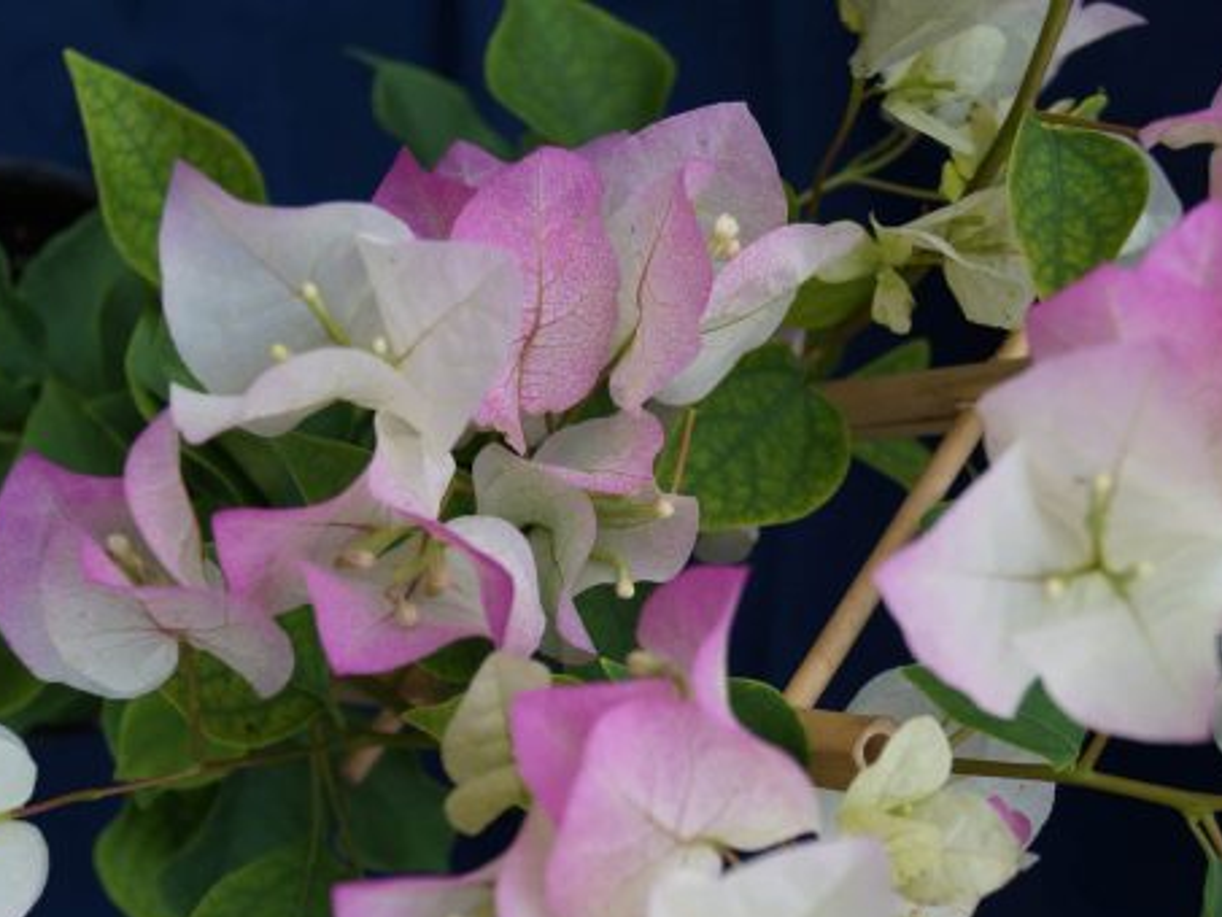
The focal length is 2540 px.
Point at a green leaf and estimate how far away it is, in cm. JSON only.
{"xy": [149, 155], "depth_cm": 50.3}
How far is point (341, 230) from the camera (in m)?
0.45
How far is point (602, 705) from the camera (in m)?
0.40
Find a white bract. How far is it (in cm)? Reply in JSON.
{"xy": [929, 821], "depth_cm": 44.7}
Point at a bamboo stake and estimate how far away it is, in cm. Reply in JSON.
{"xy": [883, 548], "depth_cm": 51.8}
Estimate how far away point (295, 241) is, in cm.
45.0
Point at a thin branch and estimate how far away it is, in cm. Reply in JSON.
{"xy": [219, 767], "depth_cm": 51.5}
